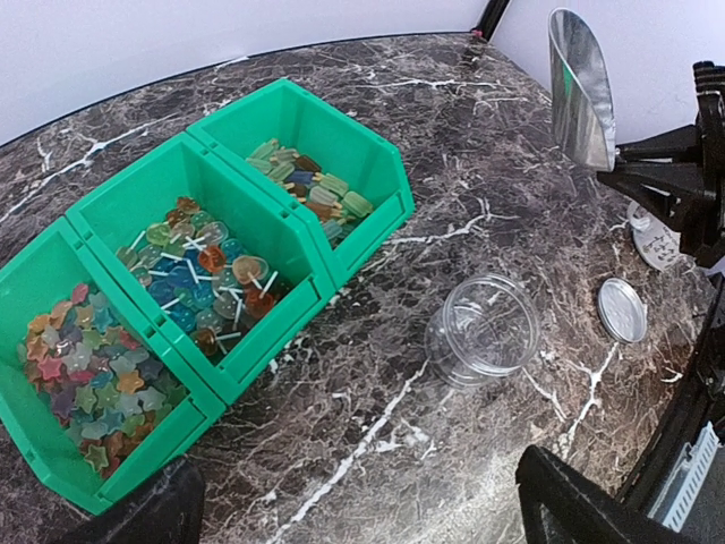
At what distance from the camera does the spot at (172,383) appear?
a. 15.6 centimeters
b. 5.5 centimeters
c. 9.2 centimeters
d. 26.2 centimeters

d.

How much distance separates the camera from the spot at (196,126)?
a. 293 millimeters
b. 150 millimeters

a.

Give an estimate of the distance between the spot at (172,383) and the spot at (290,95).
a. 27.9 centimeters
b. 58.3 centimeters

a.

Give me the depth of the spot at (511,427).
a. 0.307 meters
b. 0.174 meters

a.

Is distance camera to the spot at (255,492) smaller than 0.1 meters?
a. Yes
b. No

b.

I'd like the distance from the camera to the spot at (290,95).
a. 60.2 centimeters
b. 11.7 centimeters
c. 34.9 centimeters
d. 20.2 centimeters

c.

